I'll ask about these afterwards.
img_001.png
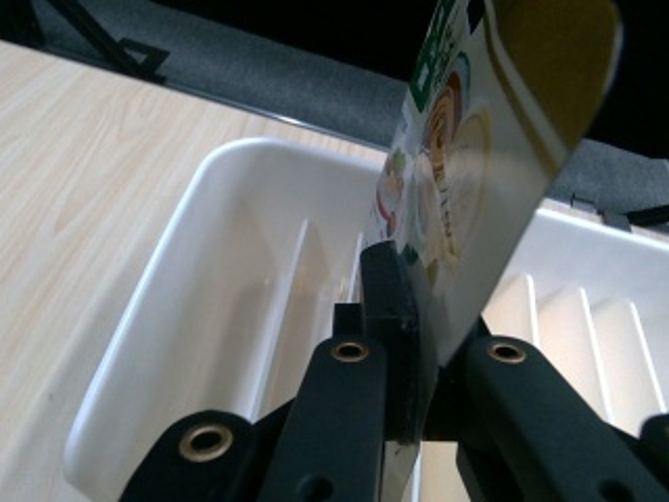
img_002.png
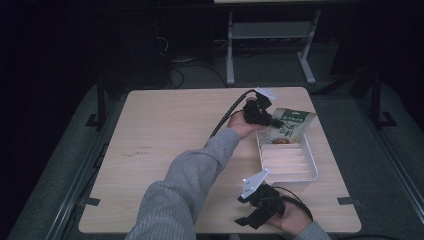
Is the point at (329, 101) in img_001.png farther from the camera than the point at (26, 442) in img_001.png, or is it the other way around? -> the point at (329, 101) in img_001.png
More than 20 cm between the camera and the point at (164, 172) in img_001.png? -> yes
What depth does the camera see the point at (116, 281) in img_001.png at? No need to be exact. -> 23 cm
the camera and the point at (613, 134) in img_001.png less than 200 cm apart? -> yes
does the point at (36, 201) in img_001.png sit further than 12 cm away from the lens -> yes
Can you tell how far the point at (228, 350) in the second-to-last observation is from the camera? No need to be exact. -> 22 cm
